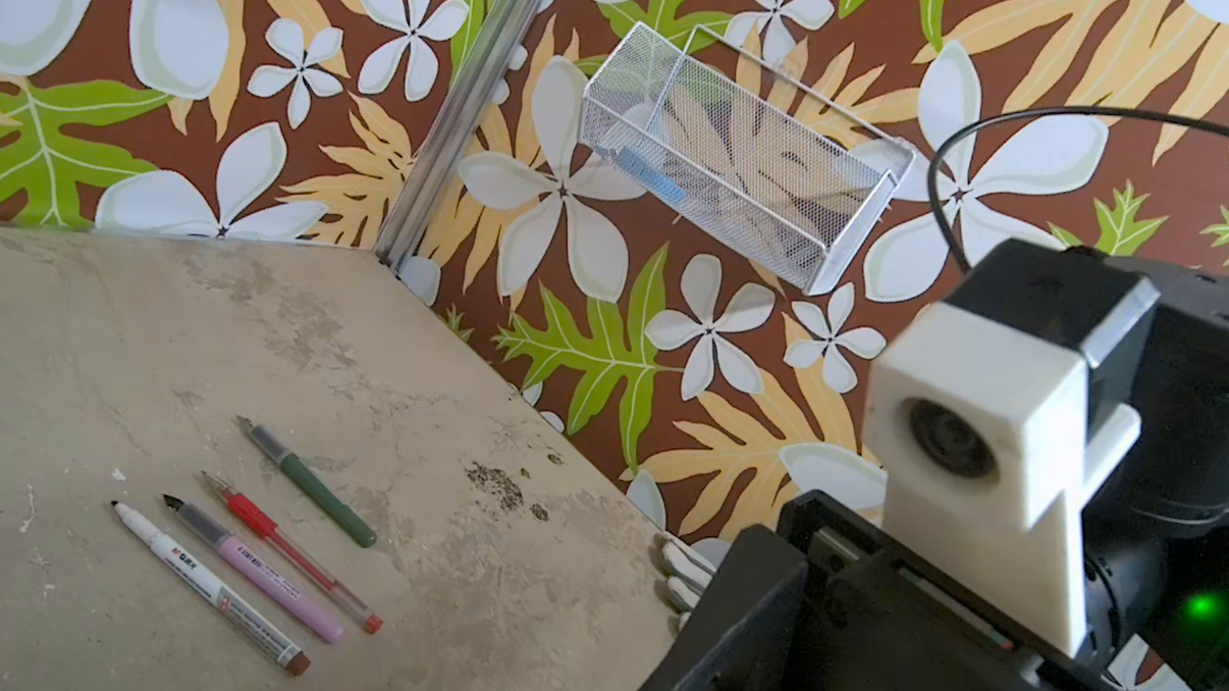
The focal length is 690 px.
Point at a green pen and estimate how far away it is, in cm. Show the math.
Location: (279, 455)
Edges: (243, 417), (370, 544)
Size in the image = √((370 − 243)² + (544 − 417)²) = 180 px
Real size ≈ 12.5 cm
Distance = focal length × real size / size in the image = 690 × 12.5 / 180 = 47.9 cm
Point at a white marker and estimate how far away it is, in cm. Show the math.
Location: (204, 582)
Edges: (113, 501), (304, 669)
Size in the image = √((304 − 113)² + (669 − 501)²) = 254 px
Real size ≈ 13.0 cm
Distance = focal length × real size / size in the image = 690 × 13.0 / 254 = 35.3 cm
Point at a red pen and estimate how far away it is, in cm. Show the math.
Location: (238, 500)
Edges: (203, 472), (379, 629)
Size in the image = √((379 − 203)² + (629 − 472)²) = 236 px
Real size ≈ 14.0 cm
Distance = focal length × real size / size in the image = 690 × 14.0 / 236 = 40.9 cm
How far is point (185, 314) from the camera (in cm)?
52.1
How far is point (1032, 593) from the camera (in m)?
0.153
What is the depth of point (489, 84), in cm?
80.4
